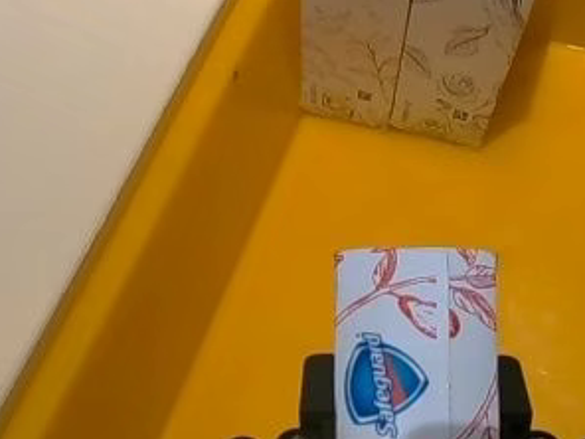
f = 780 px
A string stretched from the point at 232,123 to the point at 447,301 would measure 0.11 m.
For the point at 499,210 versus the point at 372,275, the deeper object is the point at 499,210.
From the viewpoint of this photo, the red-marked carton at 416,370 is 0.16 m away.
Between the point at 447,301 and the point at 568,289, the lens is nearest to the point at 447,301.
The range from the camera to the point at 232,123 is 0.25 m.
